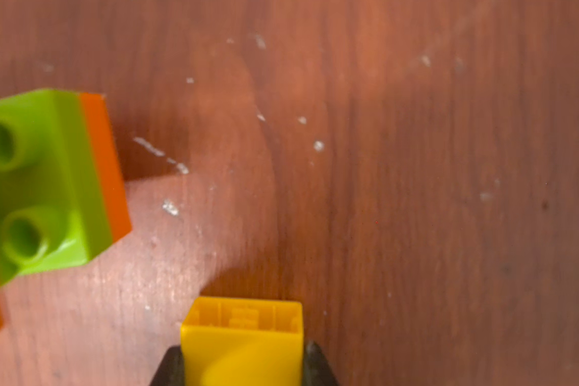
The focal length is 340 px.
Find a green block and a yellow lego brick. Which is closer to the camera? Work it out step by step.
Green block: pixel (23, 137), depth: about 5.7 cm
Yellow lego brick: pixel (241, 335), depth: about 8.2 cm
Comparison: 5.7 < 8.2
Answer: green block
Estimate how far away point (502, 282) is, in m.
0.089
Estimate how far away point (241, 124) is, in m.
0.092
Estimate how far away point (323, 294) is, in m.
0.095
